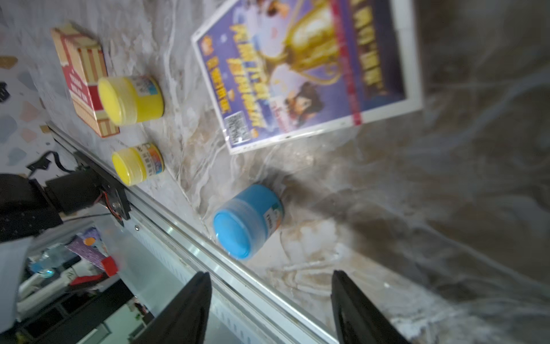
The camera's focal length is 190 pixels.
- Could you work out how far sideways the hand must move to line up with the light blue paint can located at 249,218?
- Left by 1.3 centimetres
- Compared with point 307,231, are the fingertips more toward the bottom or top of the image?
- Bottom
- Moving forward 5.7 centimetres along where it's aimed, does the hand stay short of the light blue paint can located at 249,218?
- No
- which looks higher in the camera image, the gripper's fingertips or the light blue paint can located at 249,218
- The light blue paint can located at 249,218
